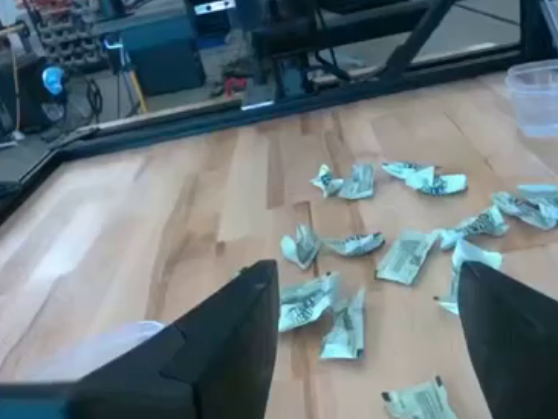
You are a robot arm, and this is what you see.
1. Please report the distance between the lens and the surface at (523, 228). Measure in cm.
34.0 centimetres.
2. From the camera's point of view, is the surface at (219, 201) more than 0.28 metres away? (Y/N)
Y.
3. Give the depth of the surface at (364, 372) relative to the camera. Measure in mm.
278 millimetres.
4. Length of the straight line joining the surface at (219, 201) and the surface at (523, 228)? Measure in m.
0.279 metres.
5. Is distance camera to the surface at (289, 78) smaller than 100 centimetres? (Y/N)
Y.
